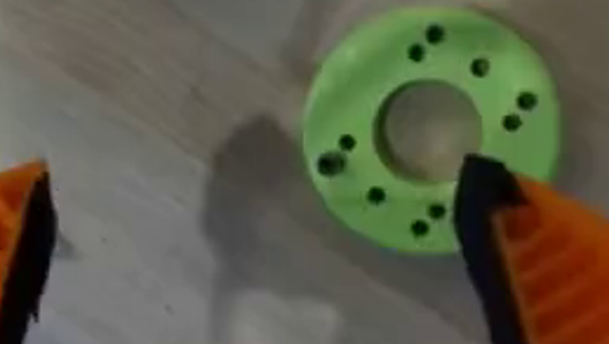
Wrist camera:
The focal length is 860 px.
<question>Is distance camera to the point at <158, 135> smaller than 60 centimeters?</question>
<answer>Yes.</answer>
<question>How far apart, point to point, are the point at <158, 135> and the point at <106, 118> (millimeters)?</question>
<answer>Approximately 23 millimeters.</answer>
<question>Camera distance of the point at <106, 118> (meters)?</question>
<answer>Approximately 0.345 meters.</answer>
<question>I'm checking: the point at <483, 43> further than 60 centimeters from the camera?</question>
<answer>No.</answer>
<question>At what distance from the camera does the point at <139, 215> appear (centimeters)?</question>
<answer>Approximately 34.7 centimeters.</answer>
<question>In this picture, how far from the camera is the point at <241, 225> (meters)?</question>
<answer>Approximately 0.339 meters.</answer>
